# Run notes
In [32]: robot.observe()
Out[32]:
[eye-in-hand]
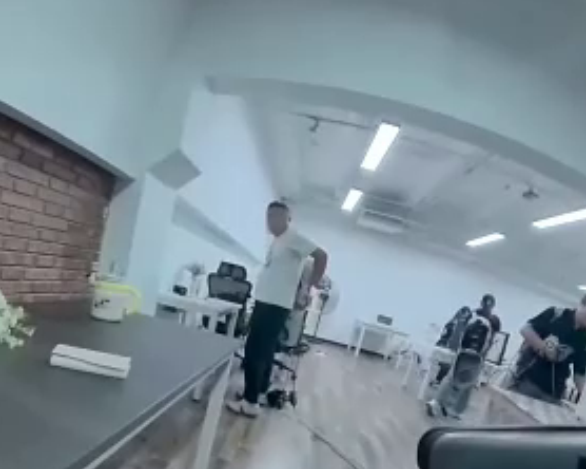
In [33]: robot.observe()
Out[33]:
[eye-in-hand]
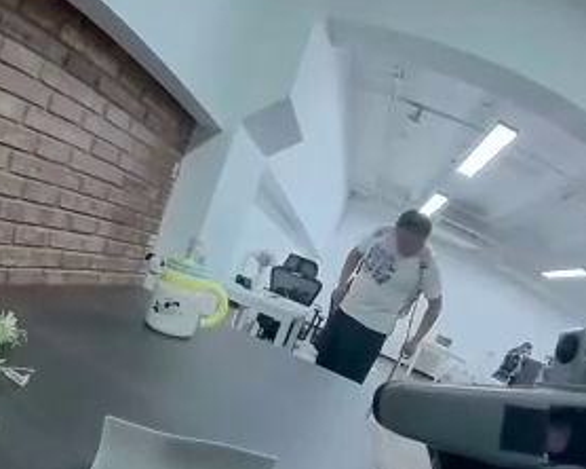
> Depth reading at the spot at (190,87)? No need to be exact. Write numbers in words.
three feet
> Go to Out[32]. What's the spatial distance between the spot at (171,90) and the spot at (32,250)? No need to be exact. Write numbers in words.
four feet
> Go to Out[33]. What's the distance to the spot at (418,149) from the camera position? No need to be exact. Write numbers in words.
fifteen feet
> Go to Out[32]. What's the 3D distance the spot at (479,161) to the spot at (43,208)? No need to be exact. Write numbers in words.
fifteen feet
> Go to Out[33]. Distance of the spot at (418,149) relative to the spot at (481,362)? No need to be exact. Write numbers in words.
twelve feet
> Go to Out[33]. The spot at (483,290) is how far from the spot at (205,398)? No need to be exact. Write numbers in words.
twenty feet
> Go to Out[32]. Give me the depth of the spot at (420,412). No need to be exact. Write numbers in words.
eleven feet
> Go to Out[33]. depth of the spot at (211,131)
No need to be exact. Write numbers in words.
four feet
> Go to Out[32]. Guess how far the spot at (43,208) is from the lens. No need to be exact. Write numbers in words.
four feet
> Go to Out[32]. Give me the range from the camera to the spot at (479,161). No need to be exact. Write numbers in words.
fourteen feet
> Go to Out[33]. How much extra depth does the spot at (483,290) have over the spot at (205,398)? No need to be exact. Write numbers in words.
sixteen feet
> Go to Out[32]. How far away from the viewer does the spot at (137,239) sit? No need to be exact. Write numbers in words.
five feet
